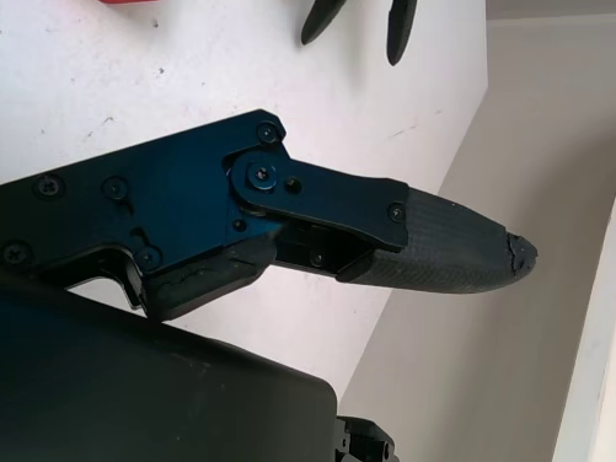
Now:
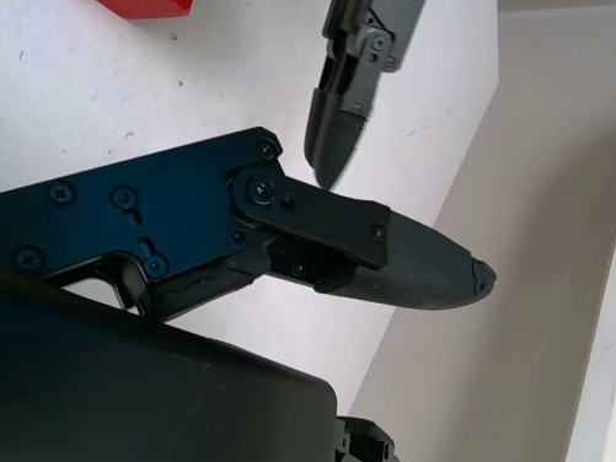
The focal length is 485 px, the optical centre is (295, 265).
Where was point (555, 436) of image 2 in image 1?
[544, 437]
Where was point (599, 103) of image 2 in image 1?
[588, 109]
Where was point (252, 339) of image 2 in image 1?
[237, 332]
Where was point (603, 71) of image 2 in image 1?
[592, 77]
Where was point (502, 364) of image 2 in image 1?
[491, 365]
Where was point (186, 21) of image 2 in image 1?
[164, 6]
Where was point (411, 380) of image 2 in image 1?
[401, 381]
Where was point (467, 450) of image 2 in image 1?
[457, 450]
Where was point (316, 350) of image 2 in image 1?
[303, 346]
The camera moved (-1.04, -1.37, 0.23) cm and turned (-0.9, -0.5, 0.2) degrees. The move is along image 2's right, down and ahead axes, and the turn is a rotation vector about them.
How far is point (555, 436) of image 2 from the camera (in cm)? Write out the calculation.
In image 1: (544, 437)
Lens distortion: small
Corrected for the turn = (544, 437) rotated by (0.9, 0.5, -0.2) degrees = (549, 428)
Shift in y = 428 - 436 = -8 px, too small to triangulate
Estimated depth ≈ 84.0 cm
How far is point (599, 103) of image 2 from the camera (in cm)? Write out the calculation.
In image 1: (588, 109)
Lens distortion: small
Corrected for the turn = (588, 109) rotated by (0.9, 0.5, -0.2) degrees = (595, 99)
Shift in x = 595 - 599 = -4 px, too small to triangulate
Estimated depth ≈ 124.1 cm
